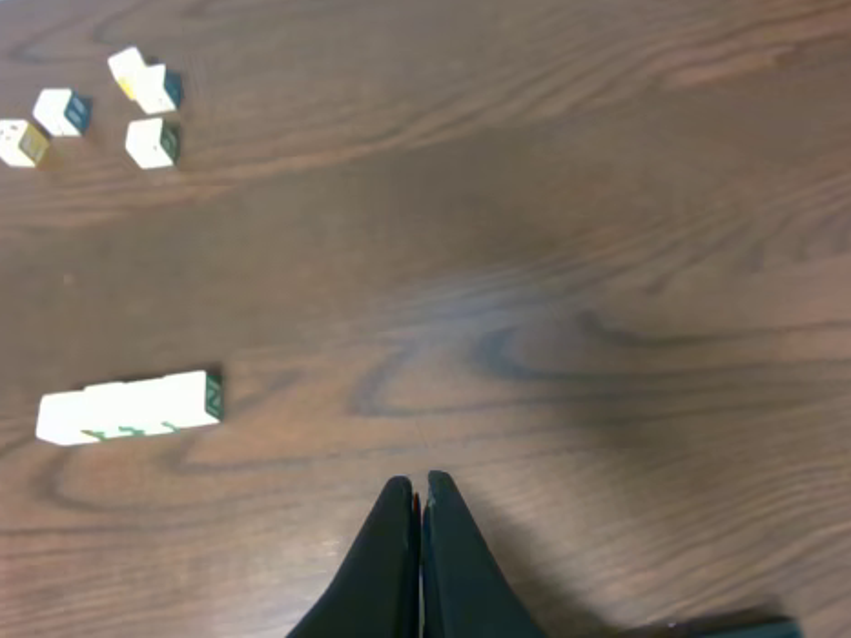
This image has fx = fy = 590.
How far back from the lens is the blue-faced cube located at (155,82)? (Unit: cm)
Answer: Close to 53.3cm.
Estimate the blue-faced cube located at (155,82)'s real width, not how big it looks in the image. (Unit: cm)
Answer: Around 4.2cm across.
